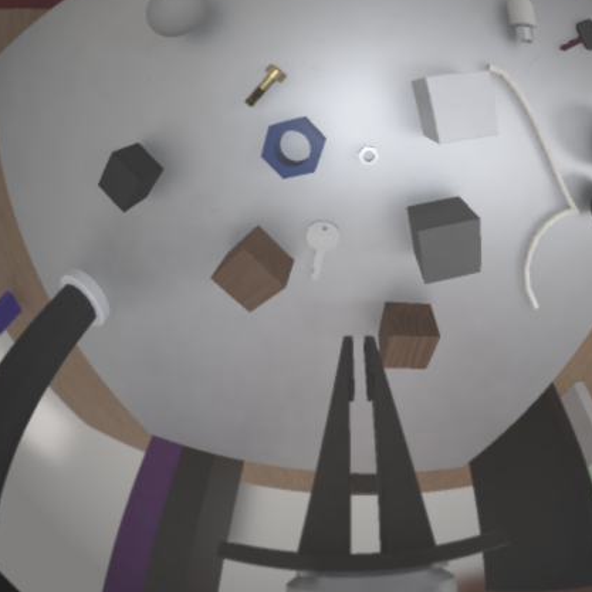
What's the 3D distance pixel (249, 273) to the bolt @ (266, 84) in millimeters? Reply in plain English.
The estimated distance from the bolt @ (266, 84) to pixel (249, 273) is 136 millimeters.
What's the 3D distance the cube @ (456, 107) to the nut @ (371, 161) in millimeters? Reply in plain English.
The estimated distance from the nut @ (371, 161) to the cube @ (456, 107) is 73 millimeters.
What's the 3D distance pixel (60, 327) to the block @ (446, 239) in millimeters? Reply in plain English.
The estimated distance from the block @ (446, 239) to pixel (60, 327) is 414 millimeters.
What's the 3D distance pixel (480, 178) to the key @ (321, 242) in millimeters? Reply in plain English.
The estimated distance from the key @ (321, 242) to pixel (480, 178) is 139 millimeters.
What's the 3D distance pixel (124, 169) to pixel (288, 322) in millimeters? Reply in plain English.
The estimated distance from pixel (288, 322) to pixel (124, 169) is 213 millimeters.
What's the 3D distance pixel (442, 216) to pixel (232, 68) in millimeters? Reply in plain English.
The estimated distance from pixel (232, 68) to pixel (442, 216) is 185 millimeters.
whether the cube @ (456, 107) is farther from the viewer than the block @ (446, 239)
no
